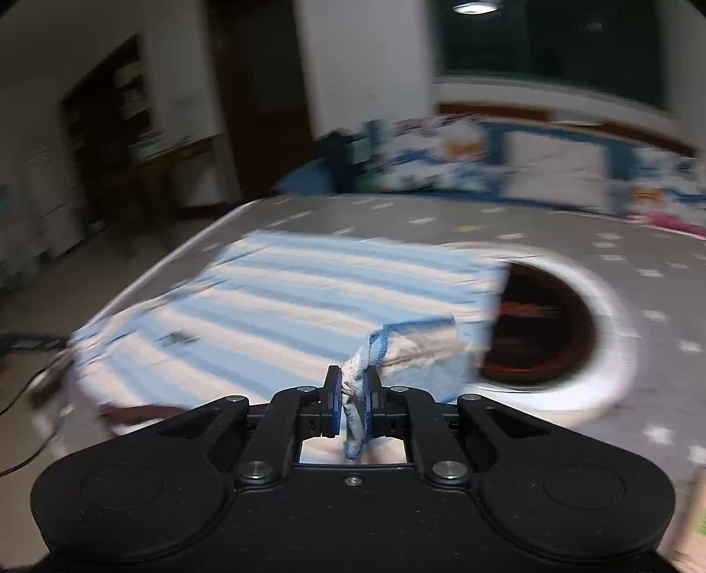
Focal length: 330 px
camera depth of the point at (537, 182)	1472 mm
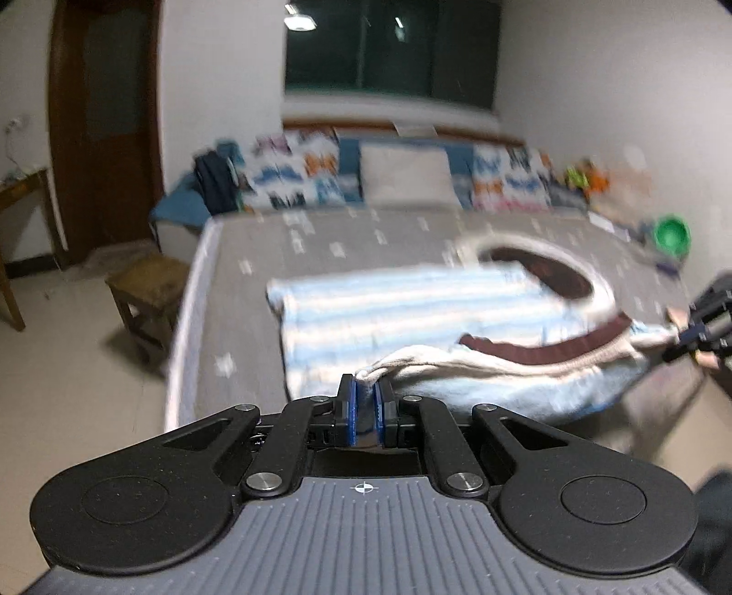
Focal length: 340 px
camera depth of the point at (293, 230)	652 mm
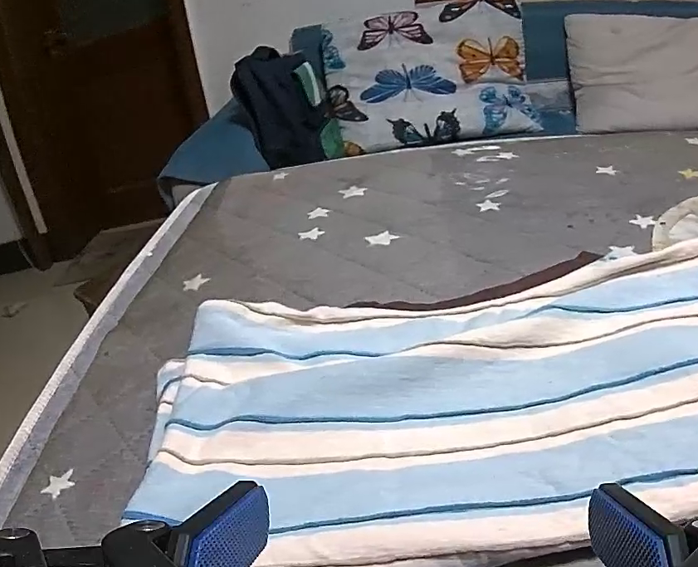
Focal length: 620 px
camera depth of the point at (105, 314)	495 mm
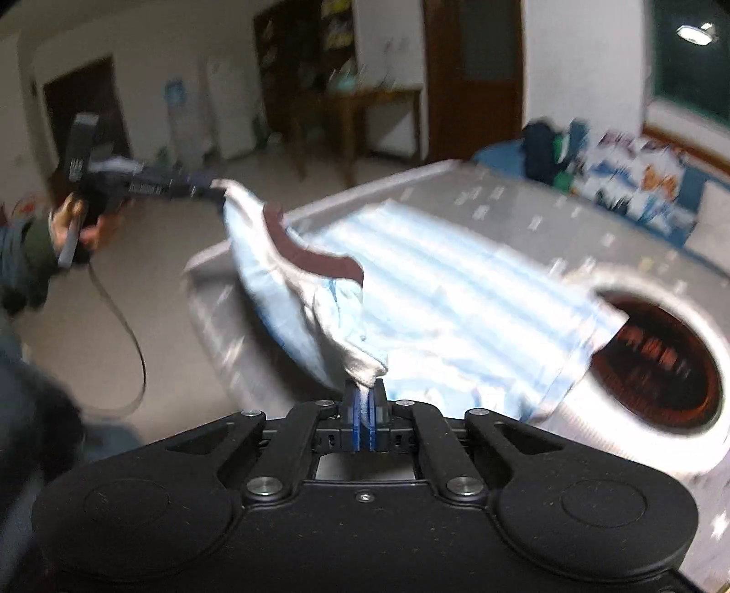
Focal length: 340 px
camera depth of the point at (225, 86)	3548 mm
